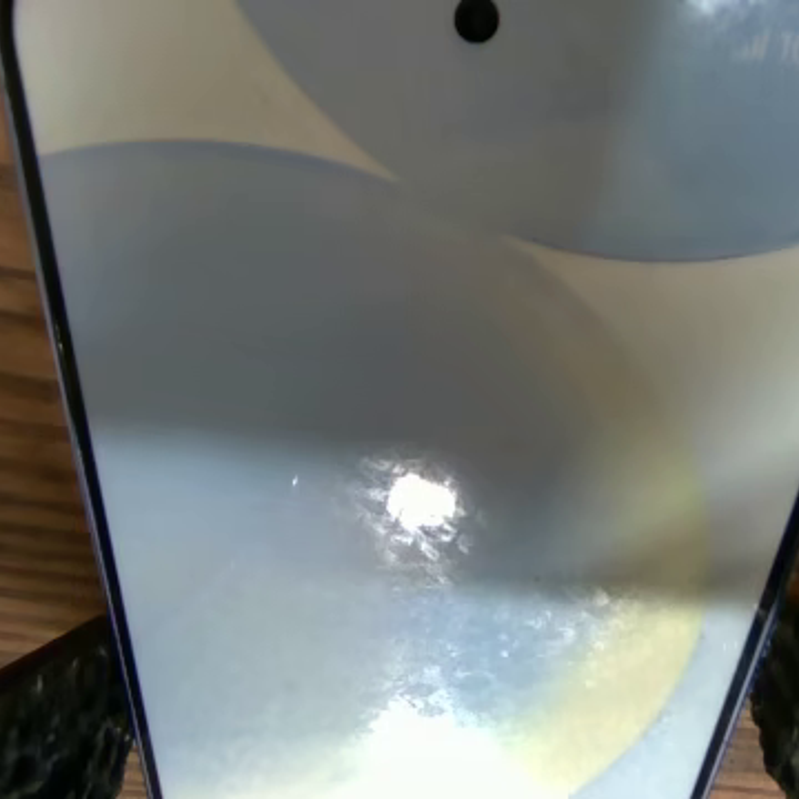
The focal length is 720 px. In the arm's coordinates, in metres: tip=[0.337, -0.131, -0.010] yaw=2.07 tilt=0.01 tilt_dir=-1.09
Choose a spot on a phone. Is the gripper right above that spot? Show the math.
Phone: pixel (473, 245)
Where the gripper would land: (455, 656)
Error right in the picture: about 0.001 m
Error up in the picture: about 0.055 m
Picture right, in the arm's axes = (cos(yaw), sin(yaw)) = (cos(2.07), sin(2.07)) = (-0.479, 0.878)
Picture up, in the arm's axes = (-sin(yaw), cos(yaw)) = (-0.878, -0.479)
Move = error right * picture right + error up * picture up = 0.001 * (-0.479, 0.878) + 0.055 * (-0.878, -0.479) = (-0.049, -0.025) m
Goal = tip + move = (0.337, -0.131) + (-0.049, -0.025) = (0.288, -0.156) m
Length of the move = sqrt((-0.049)^2 + (-0.025)^2) = 0.055 m
Lined up (within 0.02 m)? 0.055 >= 0.02, so no
